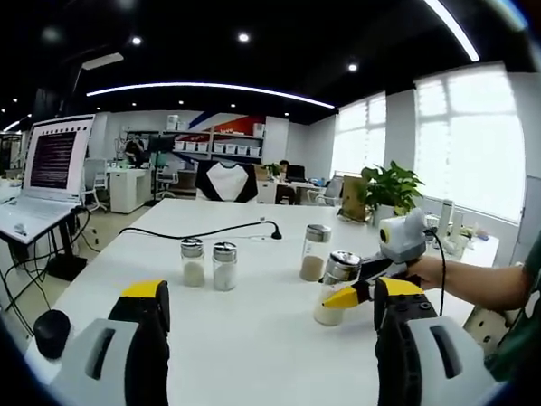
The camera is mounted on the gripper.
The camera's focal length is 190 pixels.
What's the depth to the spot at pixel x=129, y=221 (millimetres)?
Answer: Depth: 2313 mm.
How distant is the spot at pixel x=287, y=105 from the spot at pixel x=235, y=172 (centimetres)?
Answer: Just about 432.6 cm.
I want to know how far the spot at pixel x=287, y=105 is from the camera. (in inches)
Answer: About 190.6 in from the camera.
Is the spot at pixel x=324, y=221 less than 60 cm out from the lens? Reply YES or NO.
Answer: NO.
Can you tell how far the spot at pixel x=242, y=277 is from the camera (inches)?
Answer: The spot at pixel x=242, y=277 sits about 15.3 in away.
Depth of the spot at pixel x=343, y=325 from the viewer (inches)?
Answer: Around 9.9 in.
